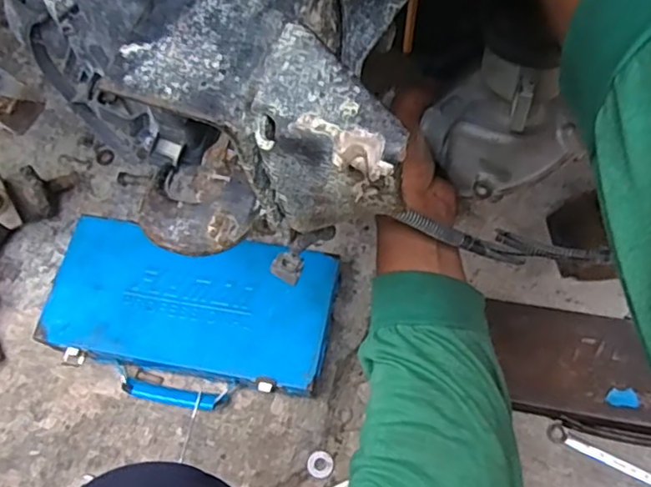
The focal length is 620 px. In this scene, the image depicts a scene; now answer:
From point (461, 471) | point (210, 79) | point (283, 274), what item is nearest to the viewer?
point (210, 79)

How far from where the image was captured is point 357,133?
0.235 m

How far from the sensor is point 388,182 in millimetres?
246

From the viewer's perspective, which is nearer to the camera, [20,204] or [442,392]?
[442,392]

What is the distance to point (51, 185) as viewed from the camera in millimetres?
757

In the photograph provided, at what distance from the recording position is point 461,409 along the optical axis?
14.85 inches

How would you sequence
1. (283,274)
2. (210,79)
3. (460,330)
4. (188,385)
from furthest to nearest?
(188,385) > (283,274) > (460,330) > (210,79)

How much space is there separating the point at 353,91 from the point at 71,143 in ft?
2.257

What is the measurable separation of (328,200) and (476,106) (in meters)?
0.223

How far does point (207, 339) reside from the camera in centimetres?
65.2

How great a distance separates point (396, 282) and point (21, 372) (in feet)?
1.611

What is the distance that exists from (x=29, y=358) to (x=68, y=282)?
105mm

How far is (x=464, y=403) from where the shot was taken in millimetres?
378

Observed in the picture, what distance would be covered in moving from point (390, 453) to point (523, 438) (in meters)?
0.351

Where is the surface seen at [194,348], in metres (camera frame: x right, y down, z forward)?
(-0.138, 0.111, 0.651)

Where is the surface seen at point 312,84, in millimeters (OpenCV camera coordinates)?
(-5, -64, 248)

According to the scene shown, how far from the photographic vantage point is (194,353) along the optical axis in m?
0.649

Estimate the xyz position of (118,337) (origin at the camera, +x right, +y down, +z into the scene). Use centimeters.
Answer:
(-22.1, 10.0, 66.0)

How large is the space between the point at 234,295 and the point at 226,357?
68mm

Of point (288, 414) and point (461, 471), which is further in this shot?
point (288, 414)

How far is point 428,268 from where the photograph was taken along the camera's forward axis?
437mm

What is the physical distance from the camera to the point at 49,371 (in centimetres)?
69.8

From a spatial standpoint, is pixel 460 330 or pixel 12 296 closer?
pixel 460 330
